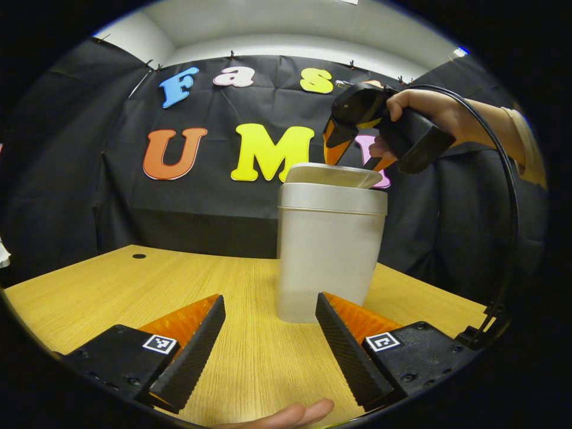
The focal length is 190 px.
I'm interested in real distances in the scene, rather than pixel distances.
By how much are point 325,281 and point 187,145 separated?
77.2 centimetres

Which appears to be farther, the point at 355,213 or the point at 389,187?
the point at 389,187

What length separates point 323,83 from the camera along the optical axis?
0.808m

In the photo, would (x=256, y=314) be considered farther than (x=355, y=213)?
Yes

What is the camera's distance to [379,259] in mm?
750

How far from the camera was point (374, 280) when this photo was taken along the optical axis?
0.513m

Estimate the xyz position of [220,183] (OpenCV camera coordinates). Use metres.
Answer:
(-0.255, -0.140, 0.703)

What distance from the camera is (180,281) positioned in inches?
15.67

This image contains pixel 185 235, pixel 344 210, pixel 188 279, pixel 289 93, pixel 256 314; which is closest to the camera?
pixel 344 210

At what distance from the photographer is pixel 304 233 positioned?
284mm

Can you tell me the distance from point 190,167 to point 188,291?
1.823 ft

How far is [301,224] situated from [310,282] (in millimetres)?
109

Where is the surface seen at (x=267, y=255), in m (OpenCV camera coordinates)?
(-0.071, 0.179, 0.718)

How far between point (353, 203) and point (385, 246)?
1.993 ft

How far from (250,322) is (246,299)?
89 mm

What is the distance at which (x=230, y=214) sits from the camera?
69.6 cm

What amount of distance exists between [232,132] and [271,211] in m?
0.422

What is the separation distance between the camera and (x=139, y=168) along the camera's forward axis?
0.621m

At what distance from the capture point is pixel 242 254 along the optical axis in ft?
2.306

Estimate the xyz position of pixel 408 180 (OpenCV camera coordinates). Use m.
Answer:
(0.594, -0.189, 0.771)

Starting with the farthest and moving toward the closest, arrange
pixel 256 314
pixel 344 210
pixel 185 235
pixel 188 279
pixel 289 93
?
pixel 289 93
pixel 185 235
pixel 188 279
pixel 256 314
pixel 344 210

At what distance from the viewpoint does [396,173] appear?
2.592ft

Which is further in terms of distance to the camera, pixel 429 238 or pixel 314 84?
pixel 314 84
